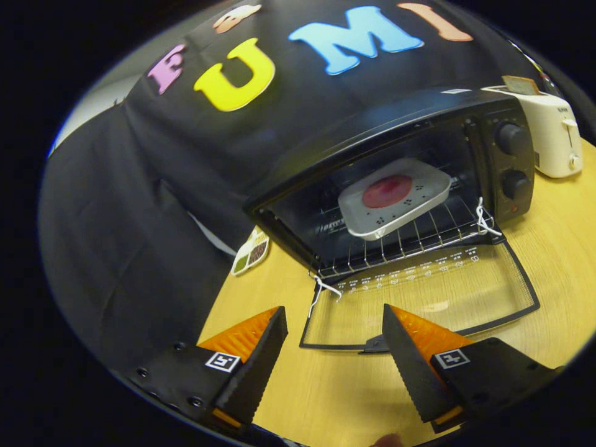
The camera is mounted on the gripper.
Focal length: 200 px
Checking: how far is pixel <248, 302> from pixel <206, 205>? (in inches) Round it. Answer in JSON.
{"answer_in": 24}

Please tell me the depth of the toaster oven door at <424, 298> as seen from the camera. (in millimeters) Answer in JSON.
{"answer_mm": 177}

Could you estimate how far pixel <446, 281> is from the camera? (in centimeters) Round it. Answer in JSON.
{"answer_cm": 17}

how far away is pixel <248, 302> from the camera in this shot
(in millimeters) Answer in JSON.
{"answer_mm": 381}

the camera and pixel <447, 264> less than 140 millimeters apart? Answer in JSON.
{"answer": false}

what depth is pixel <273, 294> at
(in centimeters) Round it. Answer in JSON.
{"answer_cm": 35}

